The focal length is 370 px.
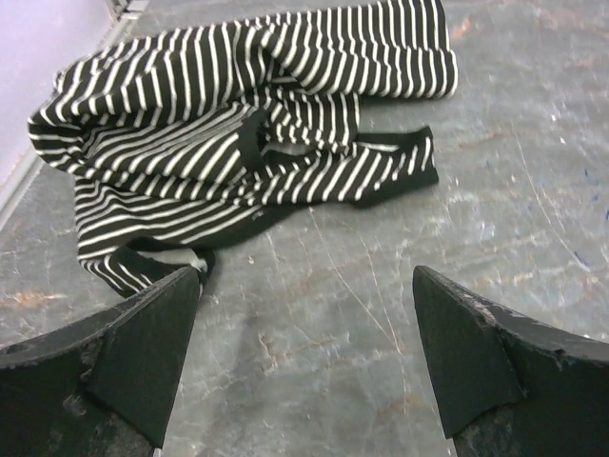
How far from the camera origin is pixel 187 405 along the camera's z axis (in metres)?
0.191

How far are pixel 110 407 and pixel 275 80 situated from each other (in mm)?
242

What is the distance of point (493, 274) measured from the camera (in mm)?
221

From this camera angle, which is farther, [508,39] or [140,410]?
[508,39]

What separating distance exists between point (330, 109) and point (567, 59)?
22.2 cm

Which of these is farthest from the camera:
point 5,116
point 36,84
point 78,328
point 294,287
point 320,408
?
point 36,84

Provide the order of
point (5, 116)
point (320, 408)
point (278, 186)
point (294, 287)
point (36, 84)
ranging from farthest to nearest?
point (36, 84)
point (5, 116)
point (278, 186)
point (294, 287)
point (320, 408)

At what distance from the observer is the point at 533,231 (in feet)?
0.770

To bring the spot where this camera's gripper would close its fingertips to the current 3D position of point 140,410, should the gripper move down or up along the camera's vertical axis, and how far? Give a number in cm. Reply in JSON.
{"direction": "down", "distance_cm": 2.9}

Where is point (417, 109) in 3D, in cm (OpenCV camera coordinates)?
(8.6, -9.5, 29.8)

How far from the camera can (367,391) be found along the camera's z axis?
0.625 feet

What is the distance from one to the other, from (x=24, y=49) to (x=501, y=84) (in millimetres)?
434

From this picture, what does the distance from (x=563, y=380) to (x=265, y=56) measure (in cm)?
24.6

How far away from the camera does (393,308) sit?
0.213m

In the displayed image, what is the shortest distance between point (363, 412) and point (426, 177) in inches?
5.82

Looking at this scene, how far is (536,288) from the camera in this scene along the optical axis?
0.215 m

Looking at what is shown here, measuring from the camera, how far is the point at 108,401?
3.24 inches

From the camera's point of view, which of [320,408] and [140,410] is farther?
[320,408]

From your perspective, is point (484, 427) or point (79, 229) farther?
point (79, 229)

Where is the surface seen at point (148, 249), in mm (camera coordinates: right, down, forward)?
(-89, 12, 204)

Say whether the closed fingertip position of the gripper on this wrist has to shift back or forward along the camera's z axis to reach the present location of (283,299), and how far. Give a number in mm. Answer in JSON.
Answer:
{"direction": "forward", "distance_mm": 71}

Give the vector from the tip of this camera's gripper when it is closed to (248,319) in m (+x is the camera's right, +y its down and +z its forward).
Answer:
(-0.033, 0.034, 0.065)

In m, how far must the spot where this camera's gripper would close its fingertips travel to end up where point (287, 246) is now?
0.090

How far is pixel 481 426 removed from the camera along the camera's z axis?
92mm

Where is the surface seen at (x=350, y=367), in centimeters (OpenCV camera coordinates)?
(2.1, 7.5, 19.7)

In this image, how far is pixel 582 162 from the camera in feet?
0.861

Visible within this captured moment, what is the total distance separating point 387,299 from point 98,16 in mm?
466
